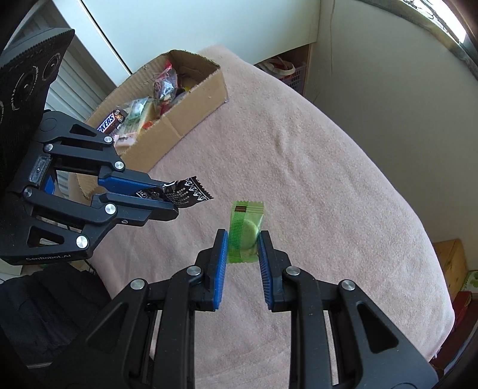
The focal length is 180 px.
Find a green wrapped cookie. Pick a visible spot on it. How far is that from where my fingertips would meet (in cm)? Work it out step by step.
Where the fingertips would meet: at (241, 240), depth ≈ 12.9 cm
Green wrapped cookie: at (245, 230), depth ≈ 12.2 cm
Ahead = object depth − fingertip depth = 12.2 − 12.9 = -0.7 cm
Right of the fingertips ≈ 0.2 cm
Down from the fingertips ≈ -0.9 cm
Straight-line distance = √(ahead² + right² + down²) = √((-0.7)² + 0.2² + (-0.9)²) = 1.2 cm
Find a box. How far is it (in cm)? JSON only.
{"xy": [191, 110], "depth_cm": 22.8}
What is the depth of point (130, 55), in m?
0.253
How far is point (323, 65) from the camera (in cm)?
54.1
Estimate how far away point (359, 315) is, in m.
0.046
